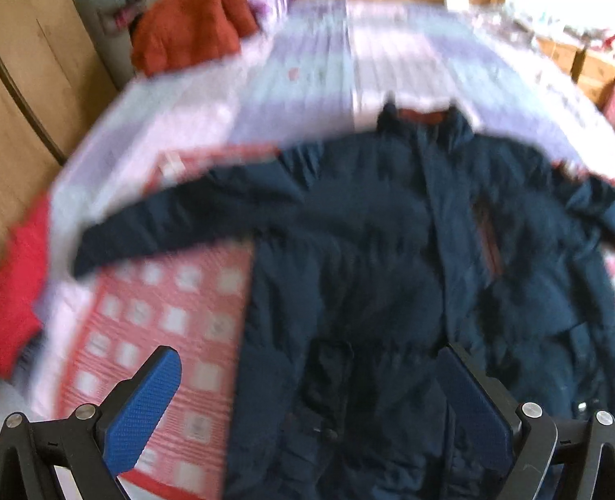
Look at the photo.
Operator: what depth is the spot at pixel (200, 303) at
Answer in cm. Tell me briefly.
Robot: Around 38.8 centimeters.
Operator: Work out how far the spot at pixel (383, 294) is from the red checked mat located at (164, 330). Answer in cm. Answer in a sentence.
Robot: I get 34.8 centimeters.
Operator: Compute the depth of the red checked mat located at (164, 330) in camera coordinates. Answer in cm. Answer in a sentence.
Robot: I'd say 36.5 centimeters.
